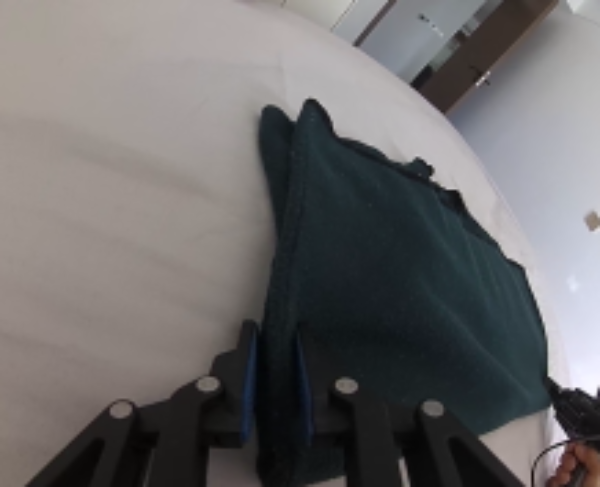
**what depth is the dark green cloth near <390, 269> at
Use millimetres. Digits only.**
174

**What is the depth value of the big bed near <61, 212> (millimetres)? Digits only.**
106

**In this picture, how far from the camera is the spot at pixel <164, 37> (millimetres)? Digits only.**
257

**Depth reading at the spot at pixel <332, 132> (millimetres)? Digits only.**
241

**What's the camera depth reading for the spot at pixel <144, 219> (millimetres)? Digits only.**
127

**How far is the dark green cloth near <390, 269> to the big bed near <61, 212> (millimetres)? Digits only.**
189

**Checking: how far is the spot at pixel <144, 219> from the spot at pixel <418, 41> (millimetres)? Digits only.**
3826

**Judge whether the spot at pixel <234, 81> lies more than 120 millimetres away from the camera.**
Yes.

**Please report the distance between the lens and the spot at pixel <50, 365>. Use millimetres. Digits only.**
74

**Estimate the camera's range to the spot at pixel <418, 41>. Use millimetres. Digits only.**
2651

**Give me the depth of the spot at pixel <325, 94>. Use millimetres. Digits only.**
359

